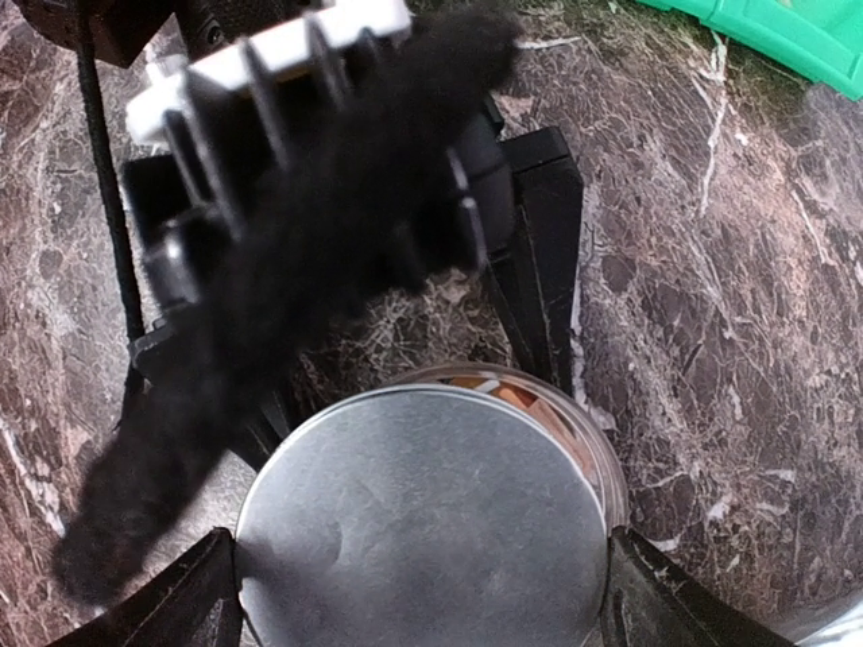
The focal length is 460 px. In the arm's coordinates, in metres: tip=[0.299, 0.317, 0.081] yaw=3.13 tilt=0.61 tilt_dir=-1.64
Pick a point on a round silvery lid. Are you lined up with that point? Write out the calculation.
Round silvery lid: pixel (421, 518)
Going straight down, the gripper lands at: (420, 558)
Offset right in the image ≈ 0.000 m
Offset up in the image ≈ 0.011 m
Image right, in the arm's axes = (cos(yaw), sin(yaw)) = (cos(3.13), sin(3.13)) = (-1.000, 0.012)
Image up, in the arm's axes = (-sin(yaw), cos(yaw)) = (-0.012, -1.000)
Move = offset right * image right + offset up * image up = 0.000 * (-1.000, 0.012) + 0.011 * (-0.012, -1.000) = (0.000, -0.011) m
Target = tip + move = (0.299, 0.317) + (0.000, -0.011) = (0.299, 0.306) m
Length of the move = sqrt(0.000^2 + (-0.011)^2) = 0.011 m
Lined up (within 0.02 m)? 0.011 < 0.02, so yes
